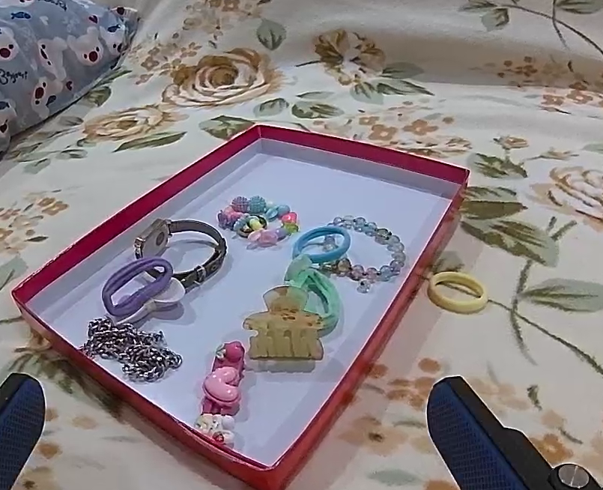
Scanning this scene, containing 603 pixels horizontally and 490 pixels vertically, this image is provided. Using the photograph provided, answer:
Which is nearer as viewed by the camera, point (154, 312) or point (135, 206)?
point (154, 312)

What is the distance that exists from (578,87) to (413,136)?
276 millimetres

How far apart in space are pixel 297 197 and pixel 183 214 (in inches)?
3.75

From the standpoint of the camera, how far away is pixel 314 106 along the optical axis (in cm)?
58.4

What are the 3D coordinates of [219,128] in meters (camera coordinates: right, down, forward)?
(-0.102, -0.148, 0.567)

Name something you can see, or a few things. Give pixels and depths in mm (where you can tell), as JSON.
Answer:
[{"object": "multicolour bead bracelet", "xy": [258, 217]}, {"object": "yellow hair tie", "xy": [457, 291]}, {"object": "blue hair tie", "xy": [320, 243]}, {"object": "purple hair tie", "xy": [134, 284]}, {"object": "pink charm clip", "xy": [224, 382], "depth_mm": 220}, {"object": "silver chain", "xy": [134, 351]}]

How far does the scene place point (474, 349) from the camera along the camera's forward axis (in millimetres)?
240

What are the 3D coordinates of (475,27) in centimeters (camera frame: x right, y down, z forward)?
(24.1, -28.5, 53.7)

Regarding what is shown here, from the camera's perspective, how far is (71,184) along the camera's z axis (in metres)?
0.472

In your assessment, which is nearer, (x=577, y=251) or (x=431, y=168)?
(x=577, y=251)

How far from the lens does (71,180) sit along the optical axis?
1.581 feet

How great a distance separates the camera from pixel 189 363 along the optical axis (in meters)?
0.247

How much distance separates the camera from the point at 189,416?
0.216 m

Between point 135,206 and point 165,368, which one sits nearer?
point 165,368

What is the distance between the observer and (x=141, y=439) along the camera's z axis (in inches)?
7.69

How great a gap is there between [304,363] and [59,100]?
665 millimetres

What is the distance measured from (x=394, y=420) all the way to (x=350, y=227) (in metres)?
0.169

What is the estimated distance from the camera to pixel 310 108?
58.1cm
